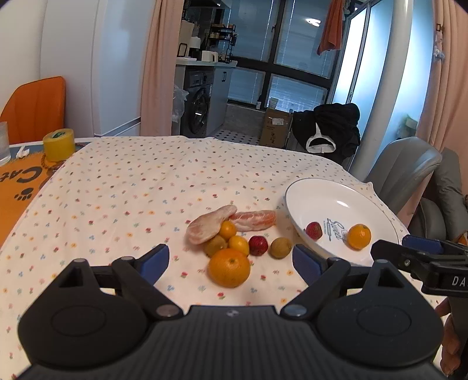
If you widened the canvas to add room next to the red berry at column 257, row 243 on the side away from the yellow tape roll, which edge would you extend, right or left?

Right.

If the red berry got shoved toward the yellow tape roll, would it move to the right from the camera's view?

No.

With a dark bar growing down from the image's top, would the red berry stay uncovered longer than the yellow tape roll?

Yes.

